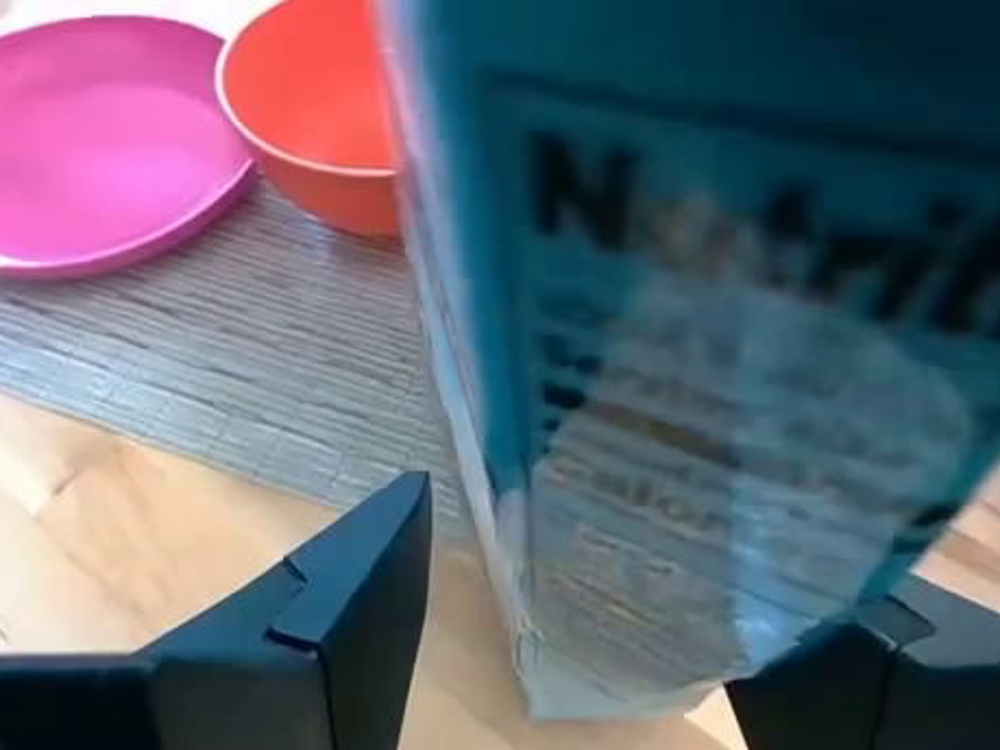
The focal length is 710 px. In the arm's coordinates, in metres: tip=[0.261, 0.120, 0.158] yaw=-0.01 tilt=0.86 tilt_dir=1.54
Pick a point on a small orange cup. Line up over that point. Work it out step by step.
Small orange cup: at (303, 88)
Where the gripper would land: (527, 669)
Error right in the image: about -0.113 m
Error up in the image: about 0.280 m
Image right, in the arm's axes = (cos(yaw), sin(yaw)) = (cos(-0.01), sin(-0.01)) = (1.000, -0.010)
Image up, in the arm's axes = (-sin(yaw), cos(yaw)) = (0.010, 1.000)
Move = error right * image right + error up * image up = -0.113 * (1.000, -0.010) + 0.280 * (0.010, 1.000) = (-0.110, 0.281) m
New position = tip + move = (0.261, 0.120) + (-0.110, 0.281) = (0.151, 0.401) m
Length of the move = sqrt((-0.110)^2 + 0.281^2) = 0.302 m
Already lined up (within 0.02 m)? 0.302 >= 0.02, so no
